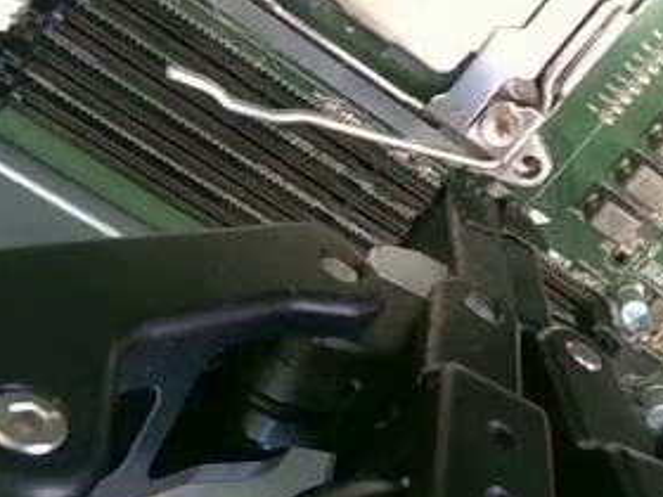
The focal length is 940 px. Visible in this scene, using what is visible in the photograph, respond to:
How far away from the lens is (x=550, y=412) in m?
0.11

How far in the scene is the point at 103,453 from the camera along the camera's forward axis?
7.3 centimetres

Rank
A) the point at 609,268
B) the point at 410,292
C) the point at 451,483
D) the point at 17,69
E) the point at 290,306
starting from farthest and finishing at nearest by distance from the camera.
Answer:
the point at 609,268, the point at 17,69, the point at 410,292, the point at 290,306, the point at 451,483

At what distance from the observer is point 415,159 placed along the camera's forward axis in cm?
20.5

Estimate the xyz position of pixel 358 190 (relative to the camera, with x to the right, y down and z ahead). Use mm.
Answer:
(6, -12, 207)

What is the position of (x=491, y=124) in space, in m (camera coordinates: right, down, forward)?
(0.033, -0.025, 0.193)

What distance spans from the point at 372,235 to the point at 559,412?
0.11 m

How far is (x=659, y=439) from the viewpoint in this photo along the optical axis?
11.3 centimetres

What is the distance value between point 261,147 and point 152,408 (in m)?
0.12

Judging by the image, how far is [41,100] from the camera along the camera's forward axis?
0.662ft

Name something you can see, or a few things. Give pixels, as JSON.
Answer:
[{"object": "thin wire locking lever", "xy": [297, 117]}]

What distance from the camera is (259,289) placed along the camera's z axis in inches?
3.97

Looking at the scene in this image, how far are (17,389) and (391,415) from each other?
4.5cm

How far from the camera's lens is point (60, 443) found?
2.81 inches

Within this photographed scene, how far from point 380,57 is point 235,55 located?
30mm

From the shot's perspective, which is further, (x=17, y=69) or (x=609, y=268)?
(x=609, y=268)

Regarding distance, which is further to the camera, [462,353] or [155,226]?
[155,226]

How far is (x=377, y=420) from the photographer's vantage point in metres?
0.11
